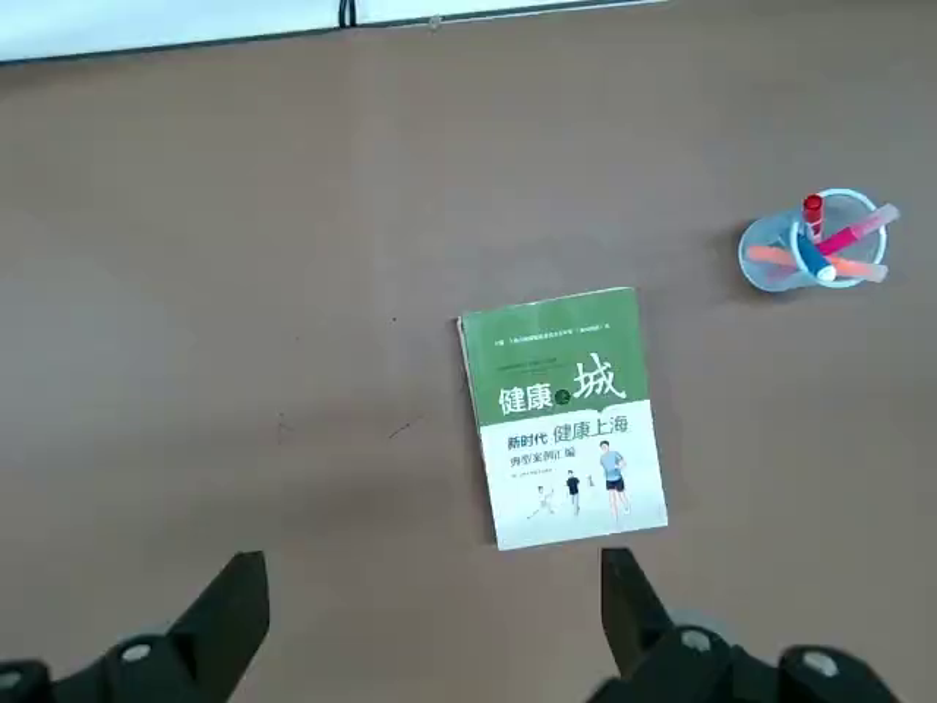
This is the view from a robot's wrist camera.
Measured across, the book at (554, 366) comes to 17.3 centimetres.
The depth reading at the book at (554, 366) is 55.9 centimetres.
